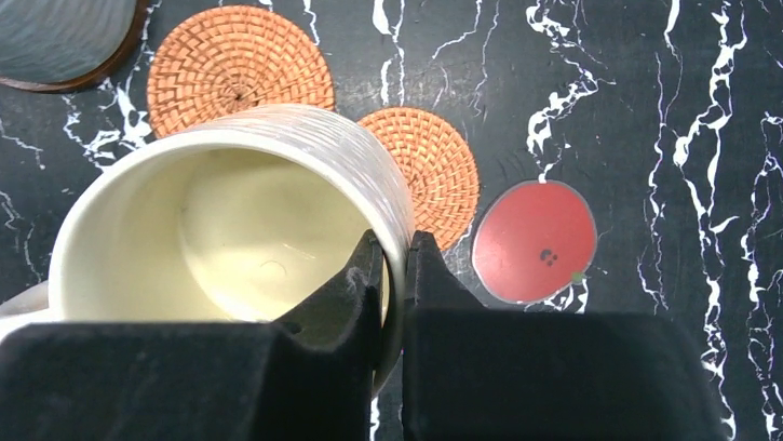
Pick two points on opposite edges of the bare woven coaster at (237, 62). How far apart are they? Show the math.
Real span ~ 9.8 cm
Edge pixels: (149, 78), (318, 51)
Apparent span = sqrt((318 - 149)**2 + (78 - 51)**2) = 171 px
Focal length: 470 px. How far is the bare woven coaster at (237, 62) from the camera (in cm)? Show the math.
Depth = focal length * real span / apparent span = 470 * 9.8 / 171 = 26.9 cm
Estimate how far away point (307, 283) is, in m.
0.175
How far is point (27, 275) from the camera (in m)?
0.273
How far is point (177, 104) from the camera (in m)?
0.271
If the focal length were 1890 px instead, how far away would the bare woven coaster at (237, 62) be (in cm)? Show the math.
Depth = focal length * real span / apparent span = 1890 * 9.8 / 171 = 108.3 cm
